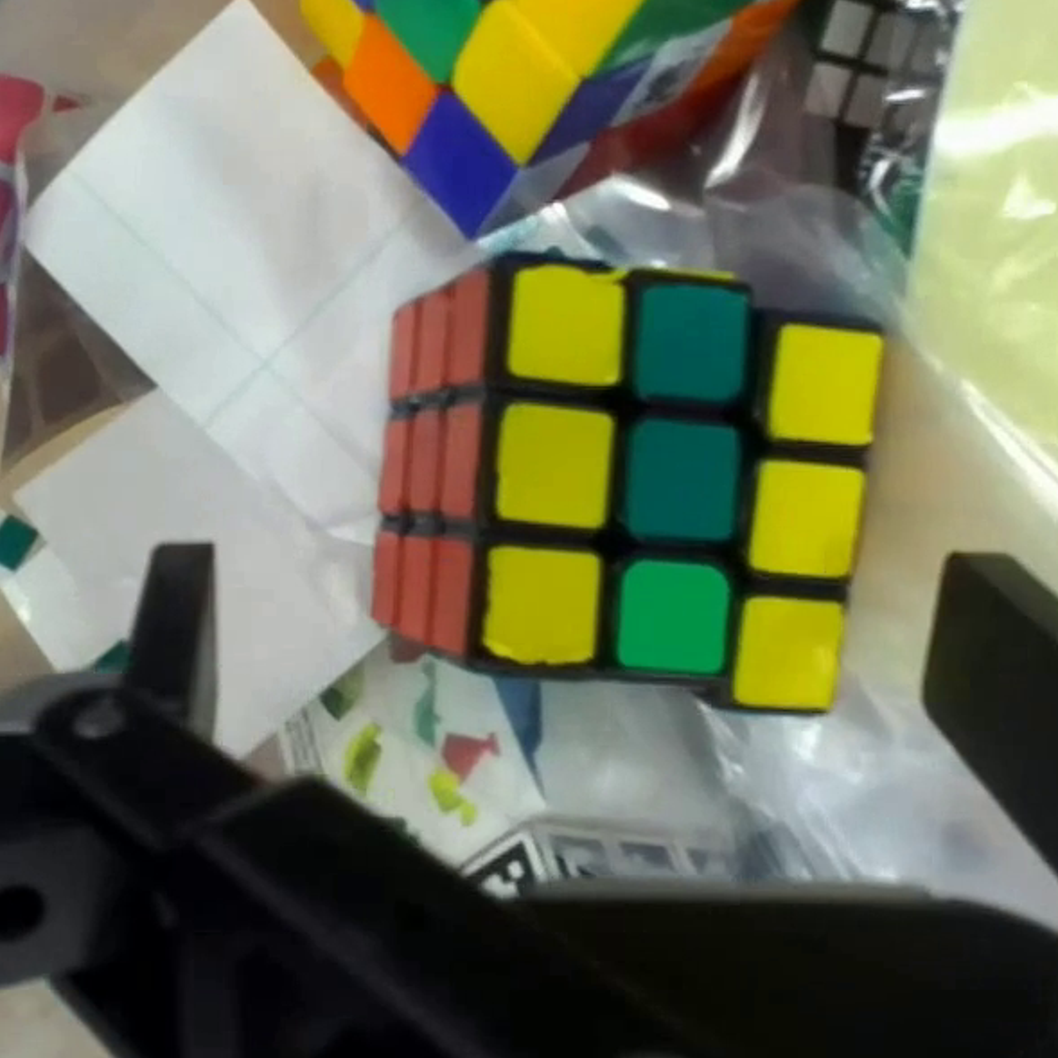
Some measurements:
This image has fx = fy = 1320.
Question: To pick up the multicoloured cube at column 629, row 432, how wide is it across? No need to be exact.
Answer: 7 cm

